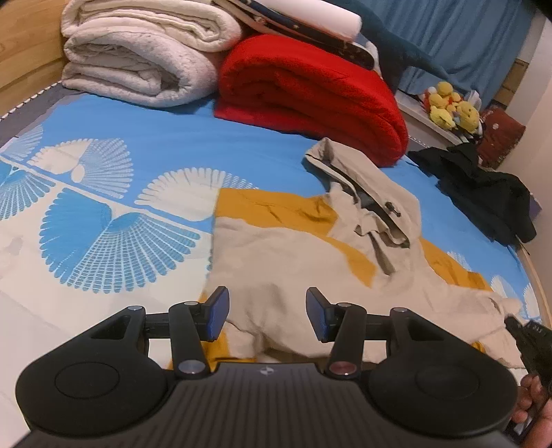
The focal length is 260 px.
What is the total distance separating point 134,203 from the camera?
1.275 ft

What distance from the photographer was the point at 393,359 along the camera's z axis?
6.1cm

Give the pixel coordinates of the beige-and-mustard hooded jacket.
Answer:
(293, 255)

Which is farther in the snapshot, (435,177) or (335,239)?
(435,177)

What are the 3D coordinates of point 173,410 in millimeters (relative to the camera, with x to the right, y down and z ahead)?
(-21, 39, 44)

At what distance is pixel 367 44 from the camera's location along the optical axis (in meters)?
0.62

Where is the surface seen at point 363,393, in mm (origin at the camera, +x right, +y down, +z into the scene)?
(23, 40, 53)

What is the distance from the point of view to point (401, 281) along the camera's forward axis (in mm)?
420

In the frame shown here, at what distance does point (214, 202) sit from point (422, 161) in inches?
34.32

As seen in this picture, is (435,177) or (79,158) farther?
(435,177)

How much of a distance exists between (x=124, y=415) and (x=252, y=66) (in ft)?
2.16

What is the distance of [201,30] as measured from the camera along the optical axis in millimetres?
515

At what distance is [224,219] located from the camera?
1.294ft

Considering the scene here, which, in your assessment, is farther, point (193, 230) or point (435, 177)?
point (435, 177)

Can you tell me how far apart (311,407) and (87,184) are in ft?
1.61

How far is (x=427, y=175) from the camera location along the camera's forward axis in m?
0.86

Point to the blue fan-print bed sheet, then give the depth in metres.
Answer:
(173, 152), 0.504 metres

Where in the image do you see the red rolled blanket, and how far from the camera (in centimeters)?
(311, 103), 60.9 centimeters

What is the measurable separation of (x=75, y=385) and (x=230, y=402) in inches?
1.60

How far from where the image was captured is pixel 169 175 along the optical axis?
0.46 m
